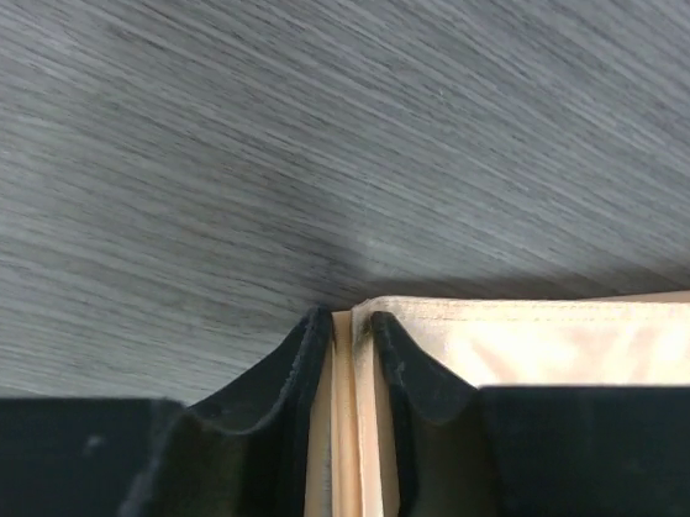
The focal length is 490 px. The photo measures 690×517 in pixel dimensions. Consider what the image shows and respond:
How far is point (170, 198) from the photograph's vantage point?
13.0 centimetres

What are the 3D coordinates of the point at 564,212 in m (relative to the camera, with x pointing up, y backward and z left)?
(0.015, -0.157, -0.072)

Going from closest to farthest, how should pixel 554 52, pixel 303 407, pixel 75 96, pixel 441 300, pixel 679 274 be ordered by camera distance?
pixel 303 407
pixel 75 96
pixel 554 52
pixel 441 300
pixel 679 274

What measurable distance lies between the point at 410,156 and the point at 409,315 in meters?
0.051

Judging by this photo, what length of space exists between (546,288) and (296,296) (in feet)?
0.285

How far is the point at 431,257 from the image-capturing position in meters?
0.153

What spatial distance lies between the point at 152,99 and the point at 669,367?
0.670 feet

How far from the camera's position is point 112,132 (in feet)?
0.397

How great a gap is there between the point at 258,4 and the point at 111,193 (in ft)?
0.197

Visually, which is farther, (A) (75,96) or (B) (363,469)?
(B) (363,469)

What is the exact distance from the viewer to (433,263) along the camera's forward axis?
0.505ft

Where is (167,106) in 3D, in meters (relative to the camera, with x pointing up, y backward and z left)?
(0.038, -0.122, 0.044)

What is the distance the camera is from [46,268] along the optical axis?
0.130 metres

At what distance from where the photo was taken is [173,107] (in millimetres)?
122

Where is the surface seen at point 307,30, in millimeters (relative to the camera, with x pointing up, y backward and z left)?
(57, -122, 9)

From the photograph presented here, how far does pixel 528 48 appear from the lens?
0.135m

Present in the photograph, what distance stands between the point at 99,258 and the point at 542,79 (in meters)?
0.134

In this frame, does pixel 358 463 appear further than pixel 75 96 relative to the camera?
Yes

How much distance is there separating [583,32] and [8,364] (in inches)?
7.41

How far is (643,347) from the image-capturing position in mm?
179

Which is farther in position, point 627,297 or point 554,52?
point 627,297

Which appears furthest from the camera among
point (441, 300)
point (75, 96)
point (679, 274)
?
point (679, 274)

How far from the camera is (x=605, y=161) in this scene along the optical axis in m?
0.153
